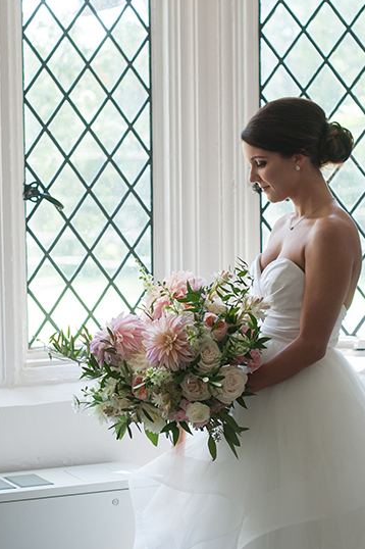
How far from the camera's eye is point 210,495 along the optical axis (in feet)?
10.1

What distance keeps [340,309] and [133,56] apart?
157 cm

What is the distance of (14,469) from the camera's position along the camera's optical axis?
392 cm

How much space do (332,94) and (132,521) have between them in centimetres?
175

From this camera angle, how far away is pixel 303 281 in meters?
3.22

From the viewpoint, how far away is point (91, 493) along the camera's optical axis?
12.0 feet

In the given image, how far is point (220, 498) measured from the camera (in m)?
3.08

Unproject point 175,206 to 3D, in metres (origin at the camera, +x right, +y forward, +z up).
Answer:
(-0.03, 4.31, 0.26)

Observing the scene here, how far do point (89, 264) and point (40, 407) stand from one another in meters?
0.60

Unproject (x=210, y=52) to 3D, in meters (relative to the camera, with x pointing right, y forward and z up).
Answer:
(0.10, 4.28, 0.82)

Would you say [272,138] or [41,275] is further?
[41,275]

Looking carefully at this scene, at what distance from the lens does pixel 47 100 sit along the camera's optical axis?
4170 millimetres

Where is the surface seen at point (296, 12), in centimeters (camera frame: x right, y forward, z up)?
(42, 429, 97)

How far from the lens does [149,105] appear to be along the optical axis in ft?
14.2

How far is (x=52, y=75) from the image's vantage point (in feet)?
13.7

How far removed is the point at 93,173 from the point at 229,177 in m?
0.52

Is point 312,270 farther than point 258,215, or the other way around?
point 258,215

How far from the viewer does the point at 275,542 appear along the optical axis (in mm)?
2987

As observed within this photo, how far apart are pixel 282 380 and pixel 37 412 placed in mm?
1146

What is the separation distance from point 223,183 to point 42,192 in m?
0.69

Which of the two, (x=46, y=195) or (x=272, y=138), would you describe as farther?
(x=46, y=195)
